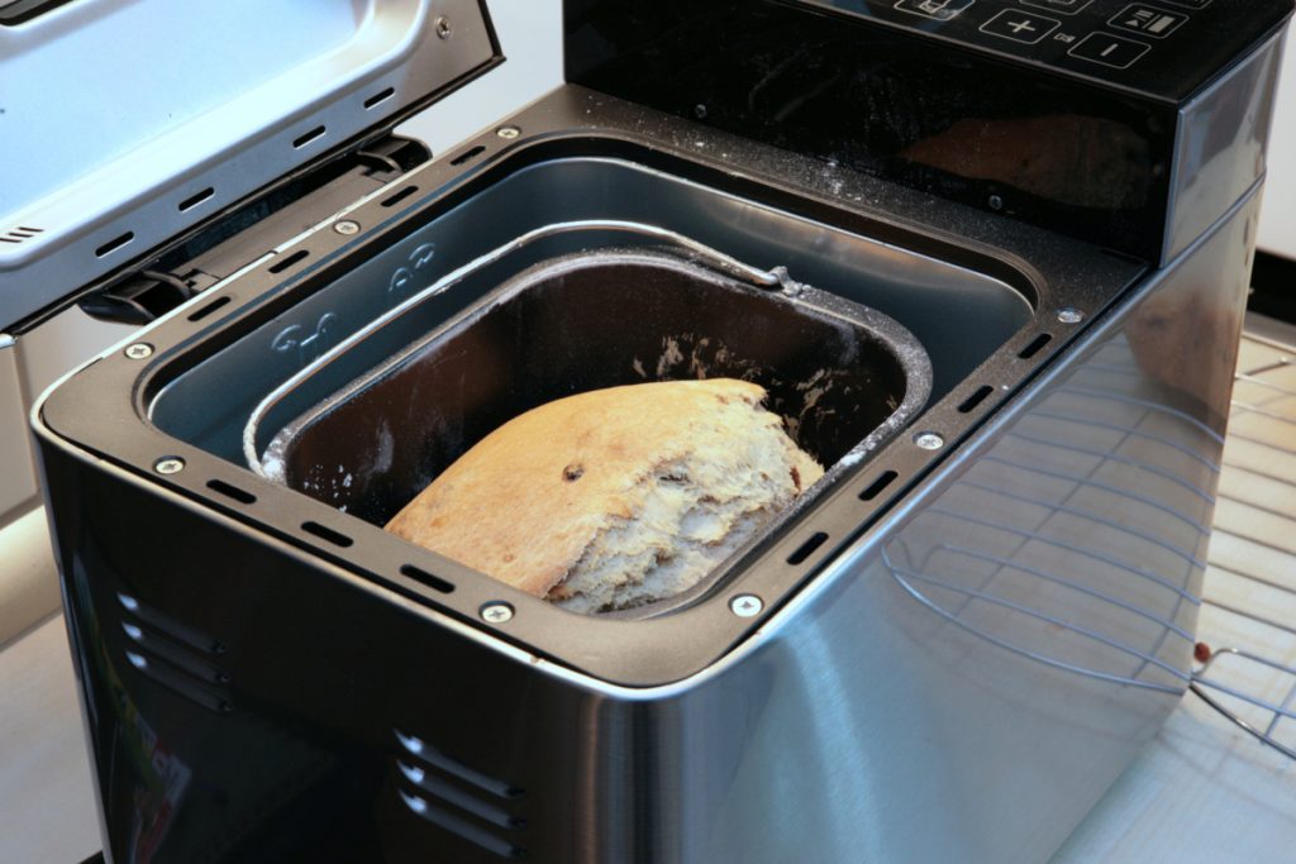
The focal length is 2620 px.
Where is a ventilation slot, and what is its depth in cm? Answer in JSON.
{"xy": [452, 767], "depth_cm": 70.1}
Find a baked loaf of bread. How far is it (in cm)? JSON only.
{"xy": [615, 491], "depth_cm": 75.7}
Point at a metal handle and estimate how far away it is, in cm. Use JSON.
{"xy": [468, 270], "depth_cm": 84.3}
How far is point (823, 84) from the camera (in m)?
0.85
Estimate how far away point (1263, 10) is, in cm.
84.2
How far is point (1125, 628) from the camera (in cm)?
87.6
